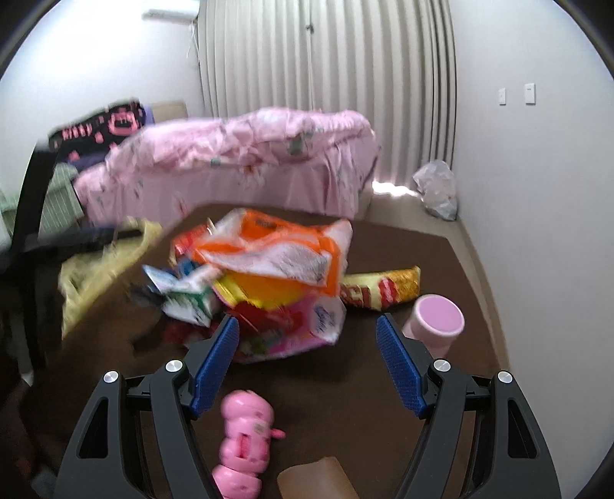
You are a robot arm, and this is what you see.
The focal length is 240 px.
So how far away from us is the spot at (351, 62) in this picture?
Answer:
160.0 cm
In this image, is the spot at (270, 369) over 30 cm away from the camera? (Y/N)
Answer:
N
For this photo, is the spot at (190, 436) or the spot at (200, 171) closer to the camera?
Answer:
The spot at (190, 436)
